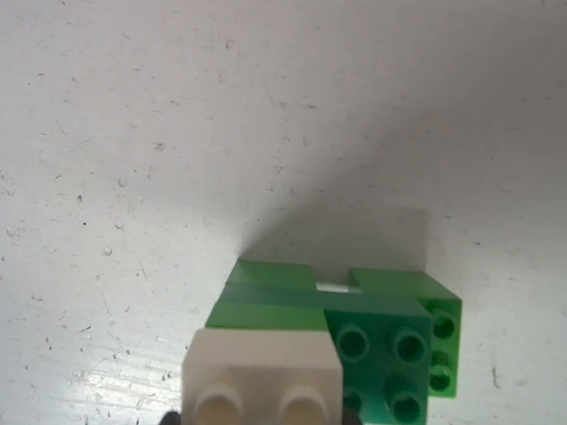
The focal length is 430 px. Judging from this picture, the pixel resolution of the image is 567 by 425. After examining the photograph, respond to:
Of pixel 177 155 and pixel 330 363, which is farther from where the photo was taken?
pixel 177 155

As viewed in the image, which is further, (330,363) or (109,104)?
(109,104)

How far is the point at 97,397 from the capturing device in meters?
0.19

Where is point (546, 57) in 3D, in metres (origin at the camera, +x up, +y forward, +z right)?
(0.059, 0.179, 0.107)

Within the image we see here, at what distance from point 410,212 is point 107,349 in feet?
0.46

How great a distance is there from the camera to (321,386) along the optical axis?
0.288 ft

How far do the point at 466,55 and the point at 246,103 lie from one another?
0.09 meters

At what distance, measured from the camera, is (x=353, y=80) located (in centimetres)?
17.9

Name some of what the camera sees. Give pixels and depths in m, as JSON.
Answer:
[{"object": "white brick", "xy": [263, 408], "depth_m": 0.087}]

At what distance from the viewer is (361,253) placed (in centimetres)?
18.6

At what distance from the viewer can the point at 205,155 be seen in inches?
7.10

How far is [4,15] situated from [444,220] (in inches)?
8.00

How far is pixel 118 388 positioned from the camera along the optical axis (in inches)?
7.47

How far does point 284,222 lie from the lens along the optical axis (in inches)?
7.23

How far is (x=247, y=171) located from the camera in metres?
0.18

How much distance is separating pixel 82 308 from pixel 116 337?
0.02m

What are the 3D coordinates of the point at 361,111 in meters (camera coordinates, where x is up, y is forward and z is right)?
(0.040, 0.180, 0.032)
